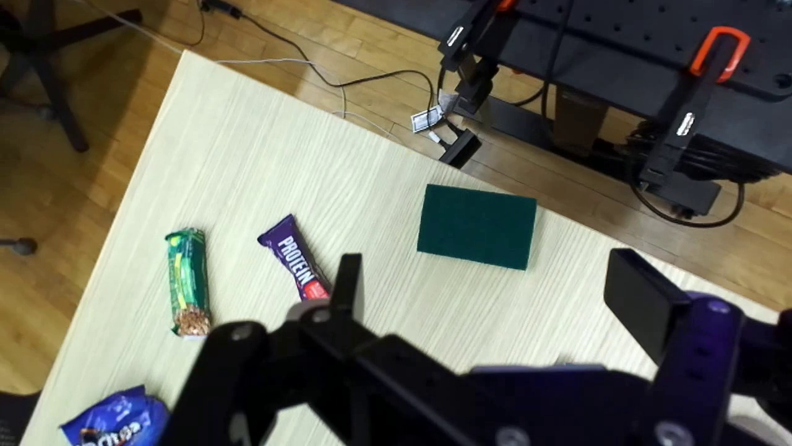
If the black perforated platform gets towed away from the middle of the image, which side goes first, right or left?
Right

Which side edge of the image does the sponge fail to be nearer to than the green bar at (187, 282), left or right?
Left

Wedging a spacer between the black perforated platform and the sponge, should it be placed just right or left of the black perforated platform in the image?
Left

Moving from the blue packet at (121, 418) to the purple protein bar at (296, 257), does the horizontal pixel coordinate increase?
Yes

To slide the green bar at (187, 282) toward the centre of the photo, which side of it should I push, left or right?
Left

To swap the places of the blue packet at (121, 418) and the purple protein bar at (296, 257), which way in the image must the blue packet at (121, 418) move, right or left?
Right

